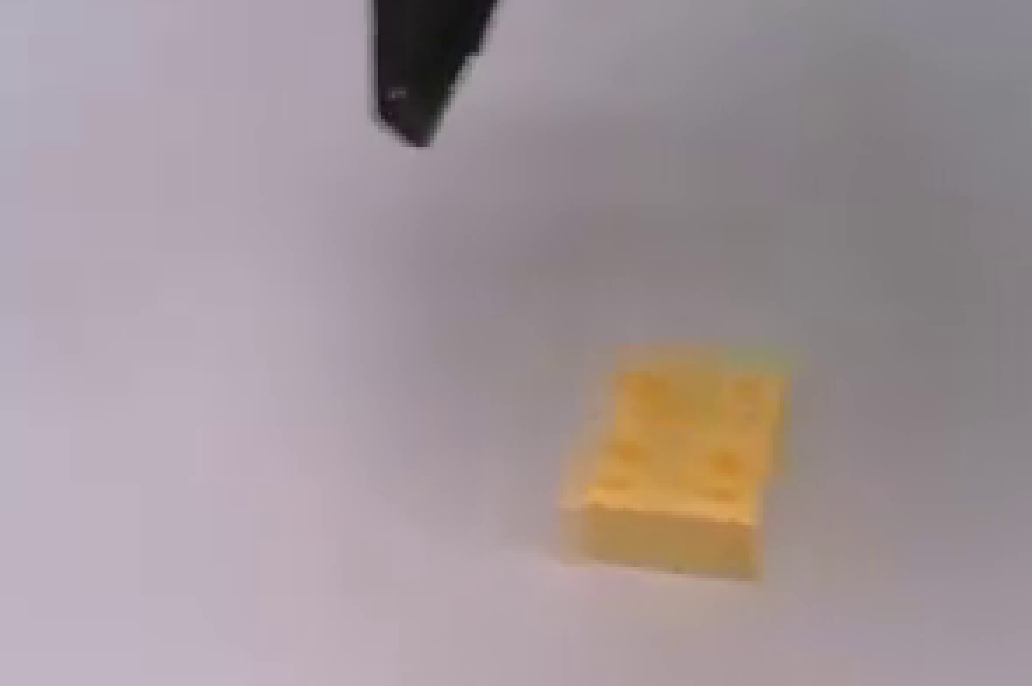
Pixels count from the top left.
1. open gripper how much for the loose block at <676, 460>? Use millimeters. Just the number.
35
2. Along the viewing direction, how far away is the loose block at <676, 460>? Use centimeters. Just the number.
24.9
